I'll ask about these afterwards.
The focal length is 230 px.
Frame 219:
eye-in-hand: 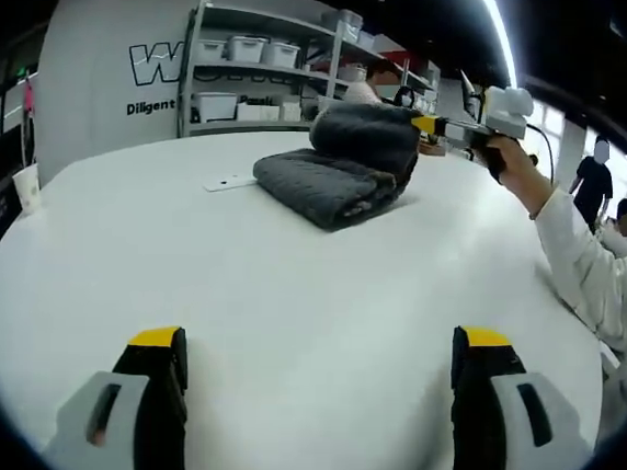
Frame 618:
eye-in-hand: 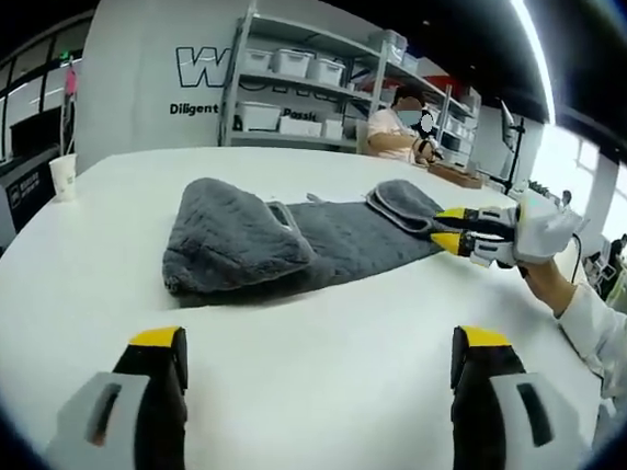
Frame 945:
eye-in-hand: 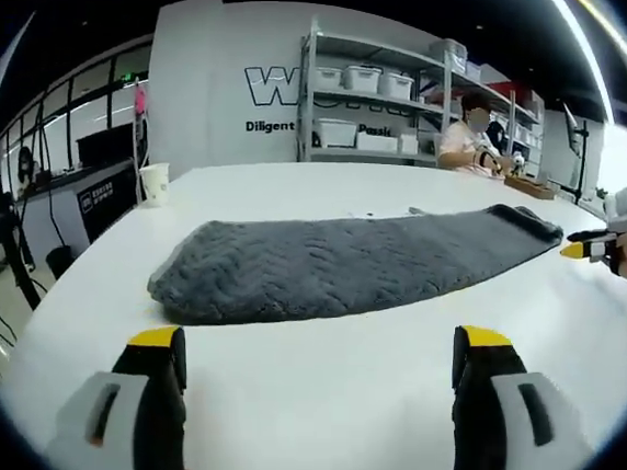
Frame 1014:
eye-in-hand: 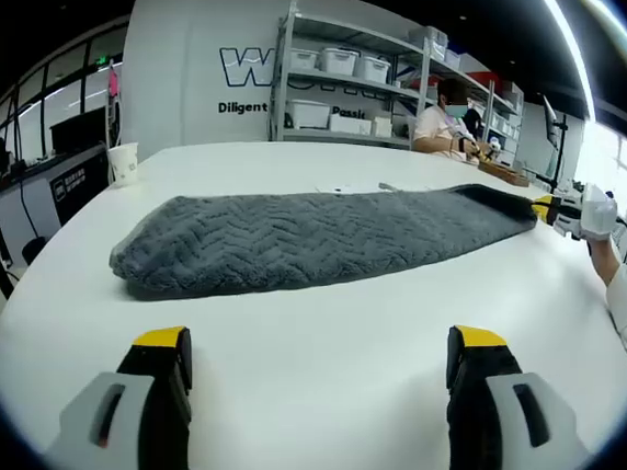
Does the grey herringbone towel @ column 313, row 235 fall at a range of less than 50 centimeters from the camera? yes
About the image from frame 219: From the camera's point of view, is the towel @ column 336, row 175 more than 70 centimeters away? no
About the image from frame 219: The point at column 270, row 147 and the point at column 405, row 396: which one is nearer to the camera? the point at column 405, row 396
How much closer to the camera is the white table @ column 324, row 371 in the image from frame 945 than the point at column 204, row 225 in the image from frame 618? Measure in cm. 6.0 centimeters
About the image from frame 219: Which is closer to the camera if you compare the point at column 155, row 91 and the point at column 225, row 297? the point at column 225, row 297
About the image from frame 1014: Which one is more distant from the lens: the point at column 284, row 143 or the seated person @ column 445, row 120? the seated person @ column 445, row 120
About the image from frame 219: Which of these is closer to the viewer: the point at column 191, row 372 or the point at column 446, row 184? the point at column 191, row 372
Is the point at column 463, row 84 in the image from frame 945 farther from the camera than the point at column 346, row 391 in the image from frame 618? yes
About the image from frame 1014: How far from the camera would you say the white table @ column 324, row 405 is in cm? 9.7 centimeters
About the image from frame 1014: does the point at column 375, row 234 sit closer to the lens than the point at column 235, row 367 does no
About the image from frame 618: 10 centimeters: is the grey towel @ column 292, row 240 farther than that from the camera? yes
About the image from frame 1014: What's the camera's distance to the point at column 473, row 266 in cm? 21.4 centimeters
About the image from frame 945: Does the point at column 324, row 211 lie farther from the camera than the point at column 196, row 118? no
